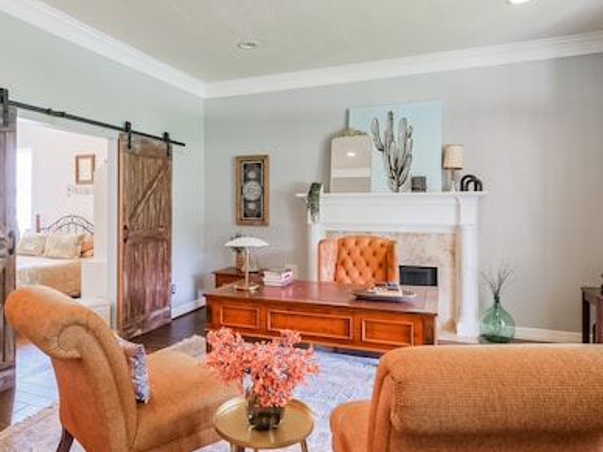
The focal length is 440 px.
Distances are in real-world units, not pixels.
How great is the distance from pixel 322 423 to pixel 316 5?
10.0 ft

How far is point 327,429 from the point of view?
2.71 m

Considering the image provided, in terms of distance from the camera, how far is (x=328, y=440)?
257 centimetres

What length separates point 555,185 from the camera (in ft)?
15.0

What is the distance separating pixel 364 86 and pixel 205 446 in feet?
13.5

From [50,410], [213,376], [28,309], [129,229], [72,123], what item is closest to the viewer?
[28,309]

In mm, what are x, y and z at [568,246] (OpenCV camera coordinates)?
(2545, 180, 4575)

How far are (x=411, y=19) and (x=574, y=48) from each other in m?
1.75

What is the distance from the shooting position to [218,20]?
3680 millimetres

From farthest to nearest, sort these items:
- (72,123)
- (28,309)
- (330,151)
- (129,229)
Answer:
(330,151), (129,229), (72,123), (28,309)

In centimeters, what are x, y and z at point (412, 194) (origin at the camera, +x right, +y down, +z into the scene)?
(115, -34, 478)

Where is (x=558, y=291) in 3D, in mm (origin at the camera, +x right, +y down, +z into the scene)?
(2472, 621, 4622)

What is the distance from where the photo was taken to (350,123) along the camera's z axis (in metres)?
5.12

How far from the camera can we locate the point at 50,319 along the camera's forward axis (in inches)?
60.5

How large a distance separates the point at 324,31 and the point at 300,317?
8.53ft

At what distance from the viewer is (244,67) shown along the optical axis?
16.4 feet

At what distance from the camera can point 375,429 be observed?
1.34 metres

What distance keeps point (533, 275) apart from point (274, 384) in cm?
384

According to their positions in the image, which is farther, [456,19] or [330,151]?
[330,151]

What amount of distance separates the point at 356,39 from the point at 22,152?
6.32 m

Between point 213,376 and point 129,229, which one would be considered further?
point 129,229

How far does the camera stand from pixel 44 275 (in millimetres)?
5155

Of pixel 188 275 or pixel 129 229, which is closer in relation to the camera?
pixel 129 229
